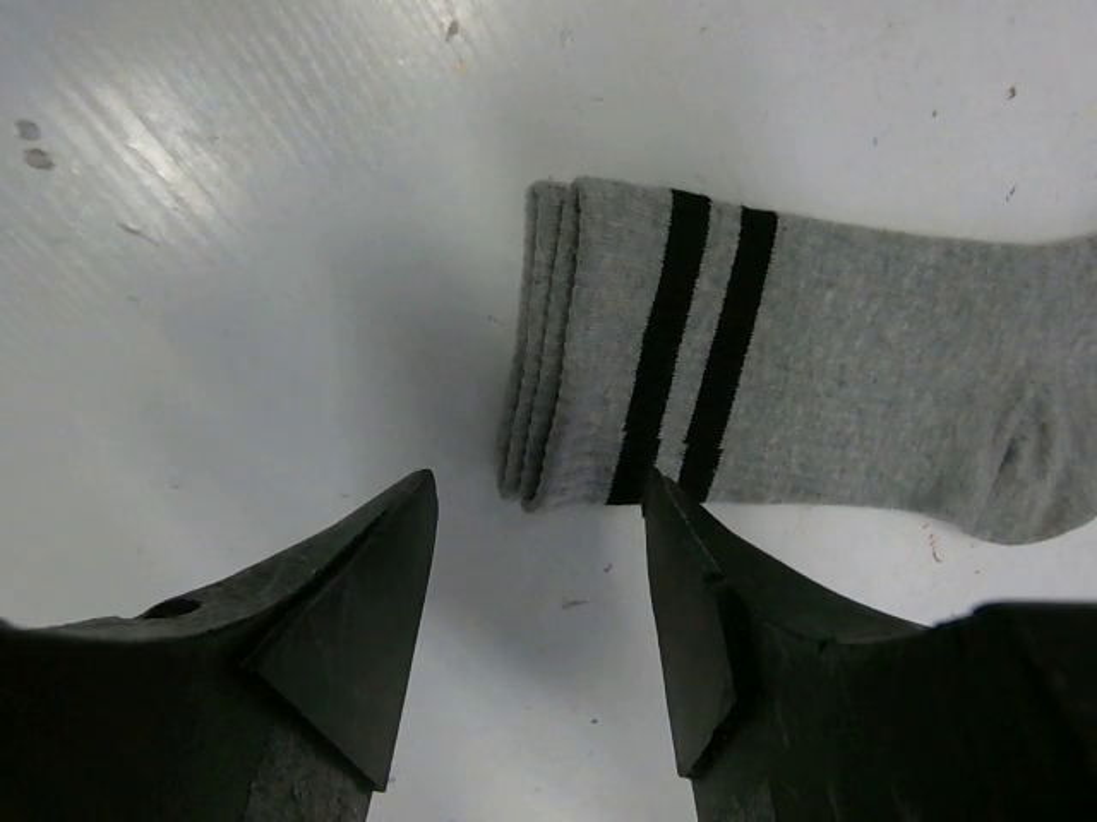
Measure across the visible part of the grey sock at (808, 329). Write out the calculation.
Real span ≈ 8.1 cm
Edge pixels: (796, 501), (817, 221)
Apparent span = √((817 − 796)² + (501 − 221)²) = 281 px
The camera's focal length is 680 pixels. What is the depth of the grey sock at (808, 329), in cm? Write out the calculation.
Depth = focal length × real span / apparent span = 680 × 8.1 / 281 = 19.6 cm
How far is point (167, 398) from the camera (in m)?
0.151
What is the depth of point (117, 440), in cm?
15.2
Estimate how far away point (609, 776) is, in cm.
22.4
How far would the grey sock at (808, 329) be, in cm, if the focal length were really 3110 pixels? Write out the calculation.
Depth = focal length × real span / apparent span = 3110 × 8.1 / 281 = 89.6 cm
